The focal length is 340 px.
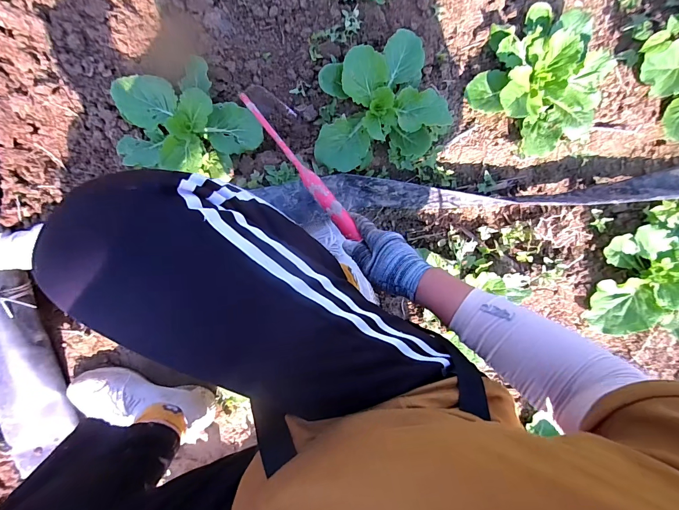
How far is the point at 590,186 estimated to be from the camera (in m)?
0.758

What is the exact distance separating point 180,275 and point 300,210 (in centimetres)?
33.3

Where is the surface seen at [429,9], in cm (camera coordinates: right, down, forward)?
(16.9, -46.0, 63.6)

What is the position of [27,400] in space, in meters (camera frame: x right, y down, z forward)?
(-0.551, 0.257, 0.597)

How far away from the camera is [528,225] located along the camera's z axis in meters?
0.710

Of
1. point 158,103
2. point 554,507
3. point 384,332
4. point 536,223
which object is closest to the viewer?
point 554,507

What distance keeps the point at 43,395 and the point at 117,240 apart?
0.605 metres

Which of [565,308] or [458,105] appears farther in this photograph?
[565,308]

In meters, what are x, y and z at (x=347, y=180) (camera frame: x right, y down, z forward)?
(0.014, -0.130, 0.592)

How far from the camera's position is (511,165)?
0.680m

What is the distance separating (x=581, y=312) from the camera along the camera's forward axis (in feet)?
2.423

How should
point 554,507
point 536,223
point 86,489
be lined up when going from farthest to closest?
point 536,223 → point 86,489 → point 554,507

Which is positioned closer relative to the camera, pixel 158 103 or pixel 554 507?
pixel 554 507

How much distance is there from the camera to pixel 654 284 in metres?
0.703

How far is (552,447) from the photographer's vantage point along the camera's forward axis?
20.0cm

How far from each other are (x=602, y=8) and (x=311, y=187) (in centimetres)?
74.2

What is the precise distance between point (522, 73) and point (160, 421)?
2.758 ft

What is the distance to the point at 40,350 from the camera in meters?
0.582

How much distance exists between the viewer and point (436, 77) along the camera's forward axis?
621 mm

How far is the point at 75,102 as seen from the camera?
551 millimetres

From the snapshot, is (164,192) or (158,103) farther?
(158,103)

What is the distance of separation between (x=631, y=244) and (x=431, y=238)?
16.58 inches

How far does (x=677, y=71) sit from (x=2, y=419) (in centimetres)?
140.7
